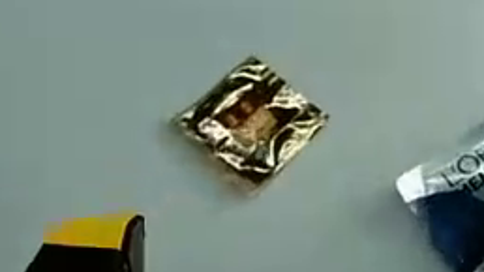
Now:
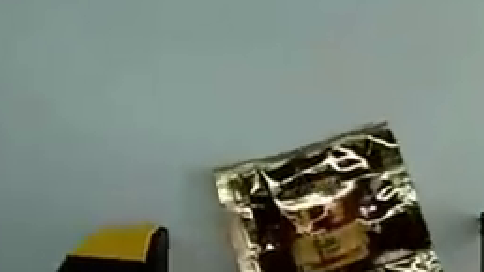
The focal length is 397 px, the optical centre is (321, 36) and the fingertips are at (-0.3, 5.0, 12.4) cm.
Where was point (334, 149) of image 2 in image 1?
[232, 78]
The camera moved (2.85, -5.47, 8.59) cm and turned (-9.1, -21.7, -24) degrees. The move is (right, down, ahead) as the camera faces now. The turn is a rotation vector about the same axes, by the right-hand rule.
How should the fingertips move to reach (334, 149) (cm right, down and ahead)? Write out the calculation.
Match in image 1: (232, 78)
Lens distortion: small
Without the rotation = (232, 78) rotated by (9.1, 21.7, 24) degrees = (384, 8)
Parallax in y = 8 - 149 = -141 px
Pixels from centre = 8 - 36 = -28 px
Depth = (focal length * move down - pixels from centre * move ahead) / parallax = (397 * (-5.47) - (-28) * 8.59) / (-141) = (-2171.59 - (-240.52)) / (-141) = -1931.07 / (-141) = 13.7 cm
Right of the camera = (x - centre x) * depth / focal length = (334 - 321) * 13.7 / 397 = 0.4 cm
Down from the camera = (y - centre y) * depth / focal length = (149 - 36) * 13.7 / 397 = 3.9 cm
From the fingertips = (right, down, depth) - fingertips = (0.4, 3.9, 13.7) - (-0.3, 5.0, 12.4) = (0.7, -1.1, 1.3) cm
Between the fingers? maybe
